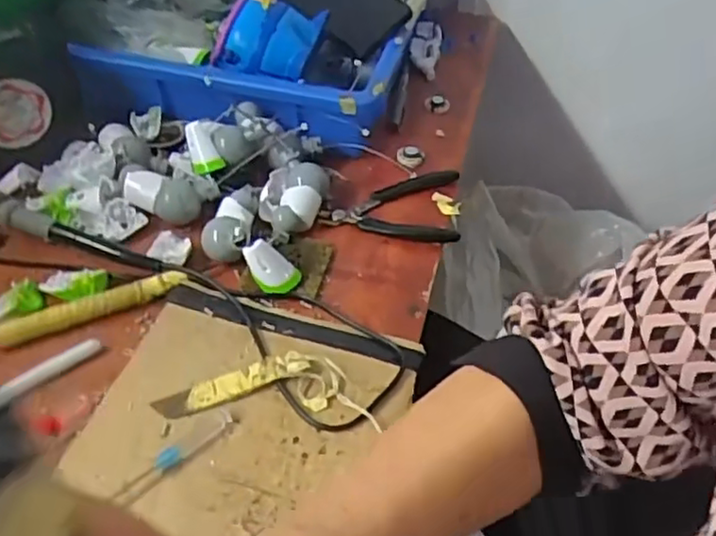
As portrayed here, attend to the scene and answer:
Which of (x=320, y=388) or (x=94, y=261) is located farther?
(x=94, y=261)

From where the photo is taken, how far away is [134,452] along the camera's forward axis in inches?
16.52

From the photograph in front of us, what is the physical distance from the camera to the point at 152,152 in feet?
2.034

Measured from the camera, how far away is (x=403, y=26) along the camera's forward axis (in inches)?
25.27

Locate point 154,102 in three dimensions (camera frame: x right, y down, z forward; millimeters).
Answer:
(-190, -156, 639)

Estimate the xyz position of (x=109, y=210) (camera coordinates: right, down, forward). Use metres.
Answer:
(-0.203, -0.047, 0.561)

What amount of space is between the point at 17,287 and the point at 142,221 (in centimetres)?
10.6

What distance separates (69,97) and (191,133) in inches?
4.93

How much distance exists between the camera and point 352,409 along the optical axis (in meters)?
0.437

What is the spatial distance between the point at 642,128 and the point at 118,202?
0.584 meters

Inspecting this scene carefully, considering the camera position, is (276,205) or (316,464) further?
(276,205)

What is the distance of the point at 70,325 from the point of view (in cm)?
48.7

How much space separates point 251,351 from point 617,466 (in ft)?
0.860

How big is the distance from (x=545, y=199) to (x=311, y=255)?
42.7 cm

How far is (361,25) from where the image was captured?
2.454 ft

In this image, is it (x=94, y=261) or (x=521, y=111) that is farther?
(x=521, y=111)

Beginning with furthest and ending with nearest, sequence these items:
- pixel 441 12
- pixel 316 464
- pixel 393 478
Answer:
pixel 441 12 → pixel 316 464 → pixel 393 478

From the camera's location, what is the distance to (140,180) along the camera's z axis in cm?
55.9

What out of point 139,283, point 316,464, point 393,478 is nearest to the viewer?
point 393,478

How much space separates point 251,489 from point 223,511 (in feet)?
0.066

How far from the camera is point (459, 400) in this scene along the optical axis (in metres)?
0.298

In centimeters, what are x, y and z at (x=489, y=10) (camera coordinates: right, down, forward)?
(16.6, -32.6, 83.8)

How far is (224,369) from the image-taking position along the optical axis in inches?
18.39
